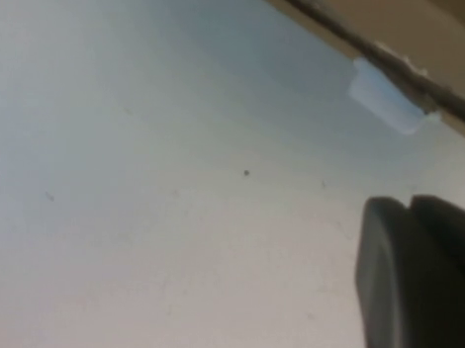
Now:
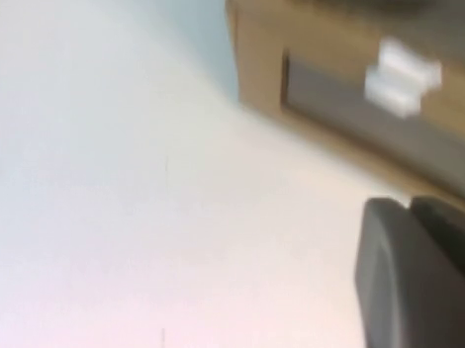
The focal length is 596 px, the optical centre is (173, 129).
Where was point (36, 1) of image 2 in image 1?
out of view
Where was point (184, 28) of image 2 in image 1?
out of view
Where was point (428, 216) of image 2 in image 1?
on the gripper
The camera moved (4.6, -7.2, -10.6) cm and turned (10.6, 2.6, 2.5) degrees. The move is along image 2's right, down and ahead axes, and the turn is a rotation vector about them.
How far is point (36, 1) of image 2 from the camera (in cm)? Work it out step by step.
Same point in image 1: out of view, so can't triangulate
Depth ≈ 74.1 cm
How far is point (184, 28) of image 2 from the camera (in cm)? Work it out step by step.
Same point in image 1: out of view, so can't triangulate
Depth ≈ 66.7 cm
